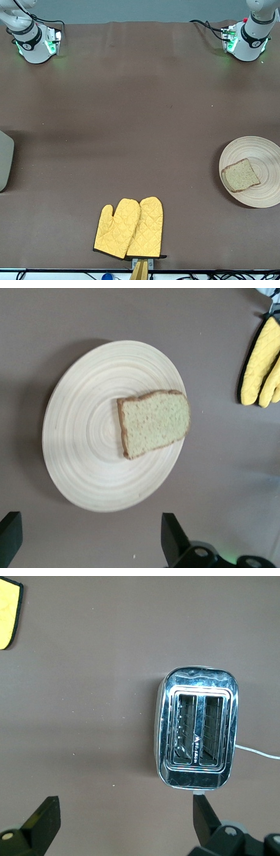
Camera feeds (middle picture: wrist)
To be in line with the plate seen at column 83, row 435, the fingertips should slide 3.0 cm to the left.
Ignoring sideways offset, the plate seen at column 83, row 435 is ahead of the fingertips along the approach axis by 24.9 cm.
To be aimed dead at the plate seen at column 83, row 435, I should move in my camera view up.
